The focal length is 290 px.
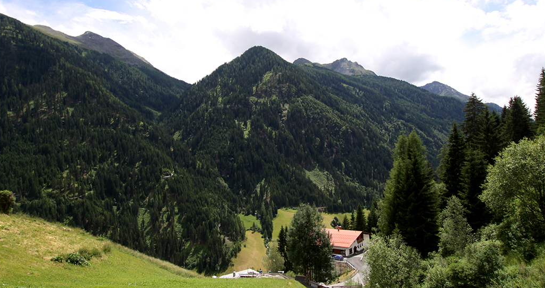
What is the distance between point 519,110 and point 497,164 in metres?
34.5

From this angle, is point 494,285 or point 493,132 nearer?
point 494,285

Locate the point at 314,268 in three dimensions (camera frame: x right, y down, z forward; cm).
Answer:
(747, 2181, 4917)

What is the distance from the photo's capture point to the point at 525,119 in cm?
4938

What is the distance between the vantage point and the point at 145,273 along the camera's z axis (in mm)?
34721

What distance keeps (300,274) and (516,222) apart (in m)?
33.7

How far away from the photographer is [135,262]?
3879 cm

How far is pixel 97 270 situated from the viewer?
1219 inches

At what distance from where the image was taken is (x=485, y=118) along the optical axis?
143 feet

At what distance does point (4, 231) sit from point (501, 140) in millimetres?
64679

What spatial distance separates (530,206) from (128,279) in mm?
38127

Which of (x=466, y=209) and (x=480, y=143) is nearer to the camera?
(x=466, y=209)

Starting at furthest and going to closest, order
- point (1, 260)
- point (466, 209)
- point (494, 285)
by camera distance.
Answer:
point (466, 209)
point (1, 260)
point (494, 285)

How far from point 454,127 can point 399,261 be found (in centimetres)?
2272

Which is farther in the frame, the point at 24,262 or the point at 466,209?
the point at 466,209

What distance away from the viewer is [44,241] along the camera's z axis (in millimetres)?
32733

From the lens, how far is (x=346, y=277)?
2276 inches

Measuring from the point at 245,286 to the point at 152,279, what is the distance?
385 inches

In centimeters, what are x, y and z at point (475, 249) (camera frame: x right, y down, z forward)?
(1570, 811, 2108)

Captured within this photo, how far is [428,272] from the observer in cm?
2552

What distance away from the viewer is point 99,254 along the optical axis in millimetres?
34646

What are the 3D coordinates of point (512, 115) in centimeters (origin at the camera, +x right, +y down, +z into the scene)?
(4334, -509, 4984)

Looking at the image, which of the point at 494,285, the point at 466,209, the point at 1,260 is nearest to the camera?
the point at 494,285
